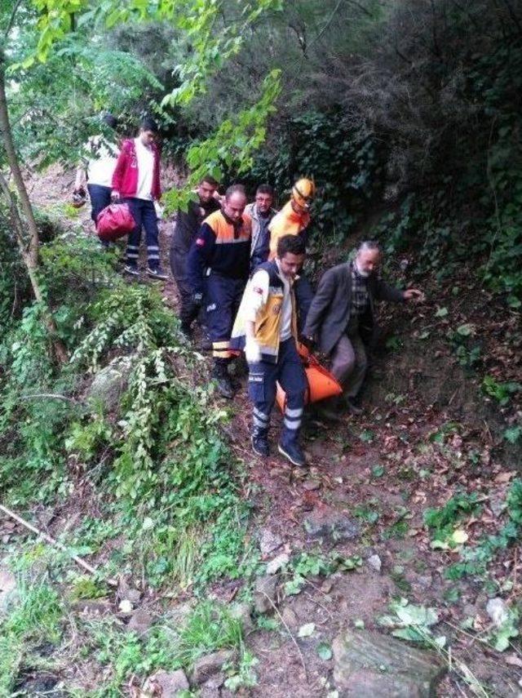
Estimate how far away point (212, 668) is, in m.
3.617
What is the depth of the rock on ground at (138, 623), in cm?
413.3
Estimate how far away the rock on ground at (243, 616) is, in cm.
388.5
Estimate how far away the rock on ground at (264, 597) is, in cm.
400.4
